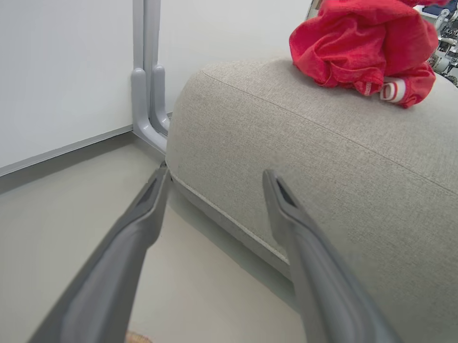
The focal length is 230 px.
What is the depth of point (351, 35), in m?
0.294
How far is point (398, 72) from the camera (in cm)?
30.7
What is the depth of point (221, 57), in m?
0.833
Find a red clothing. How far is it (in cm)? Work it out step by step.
Pixel: (361, 47)
Endpoints: (293, 30), (431, 55)
Size in pixels = sqrt((431 - 293)**2 + (55 - 30)**2) = 140 px
Actual size ~ 17.8 cm
Distance = focal length * actual size / size in pixels = 230 * 17.8 / 140 = 29.2 cm
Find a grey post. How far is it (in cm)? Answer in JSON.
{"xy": [147, 85], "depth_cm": 64.2}
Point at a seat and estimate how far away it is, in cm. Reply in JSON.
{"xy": [357, 167], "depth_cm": 27.5}
